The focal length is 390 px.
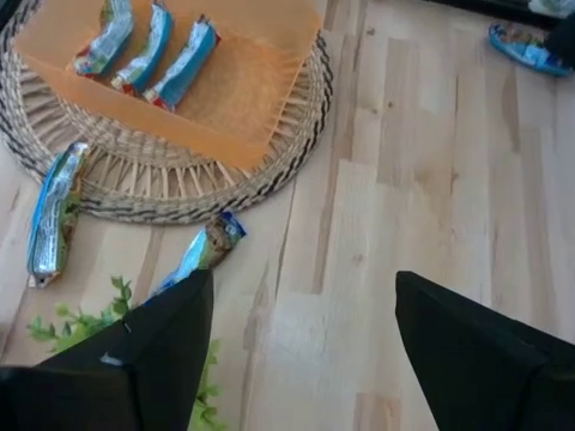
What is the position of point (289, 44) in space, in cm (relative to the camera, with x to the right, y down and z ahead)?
(0.2, -20.5, 46.8)

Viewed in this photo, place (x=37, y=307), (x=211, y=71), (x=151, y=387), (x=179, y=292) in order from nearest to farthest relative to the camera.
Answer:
(x=151, y=387) < (x=179, y=292) < (x=37, y=307) < (x=211, y=71)

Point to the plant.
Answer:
(84,326)

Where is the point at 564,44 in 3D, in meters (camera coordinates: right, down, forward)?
(0.285, -0.176, 0.411)

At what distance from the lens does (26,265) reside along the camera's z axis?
344 millimetres

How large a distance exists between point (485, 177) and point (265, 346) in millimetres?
318

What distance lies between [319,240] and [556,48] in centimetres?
31.8

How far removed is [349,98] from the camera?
1.538 ft

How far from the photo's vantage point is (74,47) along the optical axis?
0.40 m

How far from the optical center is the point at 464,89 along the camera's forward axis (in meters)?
0.50

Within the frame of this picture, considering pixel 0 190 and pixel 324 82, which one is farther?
pixel 324 82

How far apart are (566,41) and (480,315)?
459 millimetres

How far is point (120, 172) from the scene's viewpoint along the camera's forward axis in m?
0.39

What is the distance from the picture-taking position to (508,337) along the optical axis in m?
0.07

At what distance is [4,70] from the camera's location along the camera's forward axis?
40.4cm

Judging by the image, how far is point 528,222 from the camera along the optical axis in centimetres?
45.0

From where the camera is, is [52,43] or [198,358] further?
[52,43]

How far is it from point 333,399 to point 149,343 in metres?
0.33
